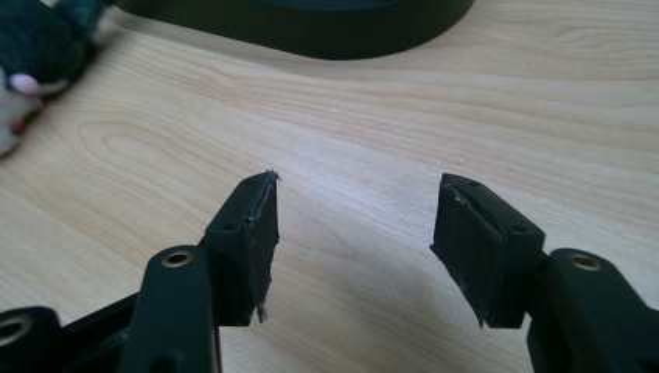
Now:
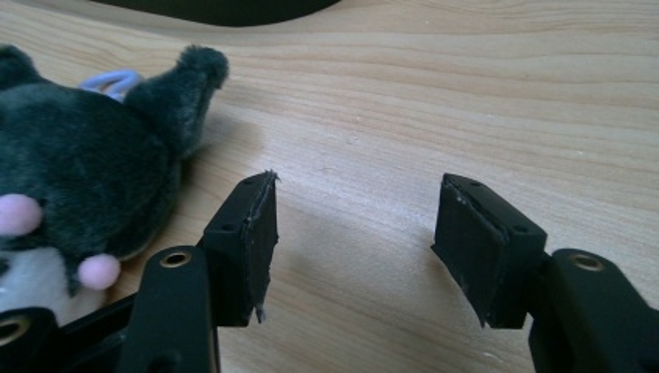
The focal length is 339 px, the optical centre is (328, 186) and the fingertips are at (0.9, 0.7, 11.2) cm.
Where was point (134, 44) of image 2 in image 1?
[233, 72]
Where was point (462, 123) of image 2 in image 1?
[567, 171]
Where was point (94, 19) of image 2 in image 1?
[194, 46]
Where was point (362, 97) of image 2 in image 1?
[462, 137]
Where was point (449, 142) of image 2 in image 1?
[553, 188]
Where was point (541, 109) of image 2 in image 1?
[650, 161]
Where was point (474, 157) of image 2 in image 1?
[577, 204]
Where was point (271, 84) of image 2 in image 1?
[371, 119]
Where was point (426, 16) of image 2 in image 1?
[521, 59]
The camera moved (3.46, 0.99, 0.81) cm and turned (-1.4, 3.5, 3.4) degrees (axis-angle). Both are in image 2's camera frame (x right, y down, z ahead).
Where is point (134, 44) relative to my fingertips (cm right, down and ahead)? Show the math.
Match in image 1: (233, 72)
Lens distortion: small
Corrected for the turn = (233, 72) rotated by (1.4, -3.5, -3.4) degrees = (202, 67)
Disparity in x = 202 - 134 = 68 px
Pixels from centre = 202 - 328 = -126 px
Depth = (focal length × move right - pixels from centre × move ahead) / disparity = (339 × 3.46 - (-126) × 0.81) / 68 = (1172.94 - (-102.06)) / 68 = 1275 / 68 = 18.8 cm
Right of the camera = (x - centre x) × depth / focal length = (134 - 328) × 18.8 / 339 = -10.8 cm
Down from the camera = (y - centre y) × depth / focal length = (44 - 186) × 18.8 / 339 = -7.9 cm
Offset = (right, down, depth) - fingertips = (-10.8, -7.9, 18.8) - (0.9, 0.7, 11.2) = (-11.7, -8.6, 7.6) cm
Between the fingers? no
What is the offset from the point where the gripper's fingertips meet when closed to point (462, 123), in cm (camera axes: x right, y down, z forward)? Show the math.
Match in image 1: (567, 171)
Lens distortion: small
Corrected for the turn = (567, 171) rotated by (1.4, -3.5, -3.4) degrees = (536, 150)
Disparity in x = 536 - 462 = 74 px
Pixels from centre = 536 - 328 = 208 px
Depth = (focal length × move right - pixels from centre × move ahead) / disparity = (339 × 3.46 - 208 × 0.81) / 74 = (1172.94 - 168.48) / 74 = 1004.46 / 74 = 13.6 cm
Right of the camera = (x - centre x) × depth / focal length = (462 - 328) × 13.6 / 339 = 5.4 cm
Down from the camera = (y - centre y) × depth / focal length = (123 - 186) × 13.6 / 339 = -2.5 cm
Offset = (right, down, depth) - fingertips = (5.4, -2.5, 13.6) - (0.9, 0.7, 11.2) = (4.5, -3.2, 2.4) cm
Between the fingers? no
